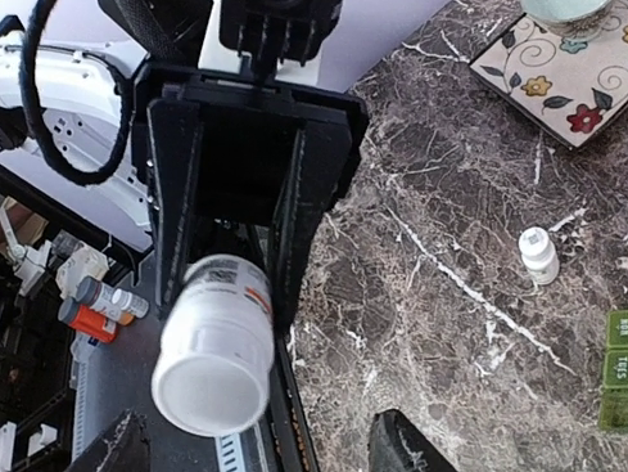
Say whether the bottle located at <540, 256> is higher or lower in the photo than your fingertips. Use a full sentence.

The bottle located at <540, 256> is higher in the photo.

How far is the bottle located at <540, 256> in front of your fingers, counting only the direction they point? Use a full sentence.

In the pointing direction, the distance still to close between the jaws and the bottle located at <540, 256> is 7.3 inches.

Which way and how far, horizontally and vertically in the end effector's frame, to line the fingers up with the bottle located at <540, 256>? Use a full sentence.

Aligning the claw with the bottle located at <540, 256> in gripper coordinates takes 8.5 inches right and 2.8 inches down.

